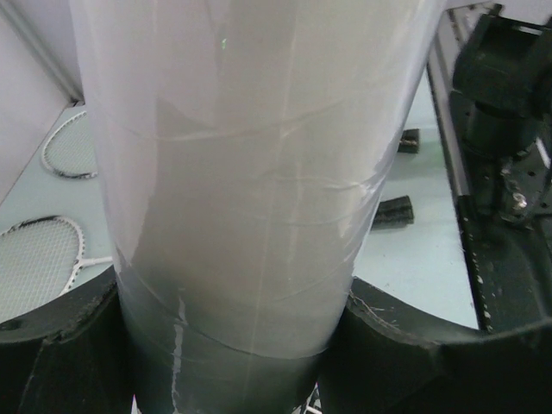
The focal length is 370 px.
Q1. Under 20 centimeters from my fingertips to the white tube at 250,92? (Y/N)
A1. Y

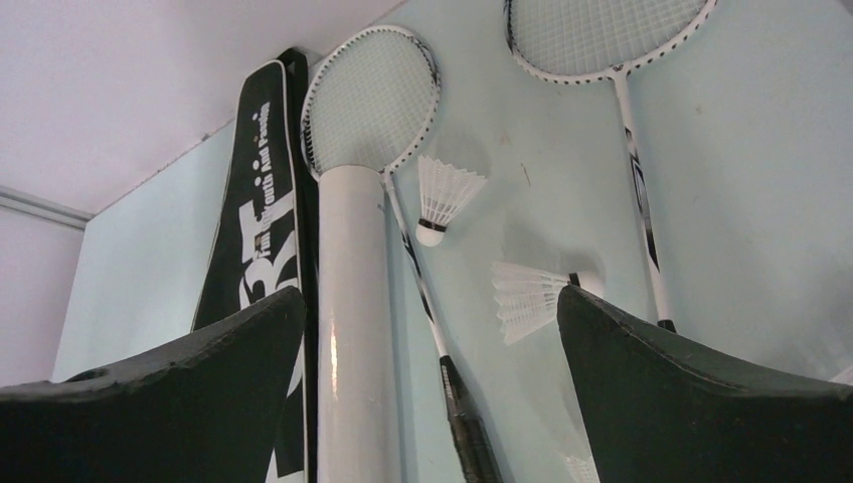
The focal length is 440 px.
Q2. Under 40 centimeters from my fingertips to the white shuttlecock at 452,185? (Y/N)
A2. Y

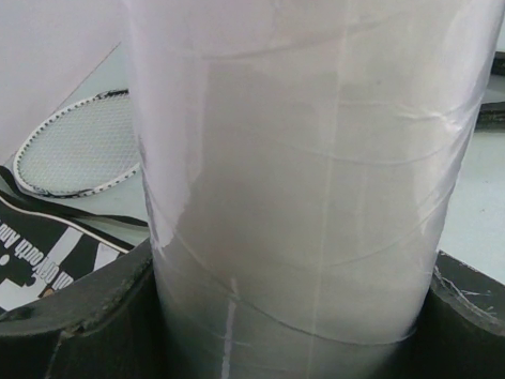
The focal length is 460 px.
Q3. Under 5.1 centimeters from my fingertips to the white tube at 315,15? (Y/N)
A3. N

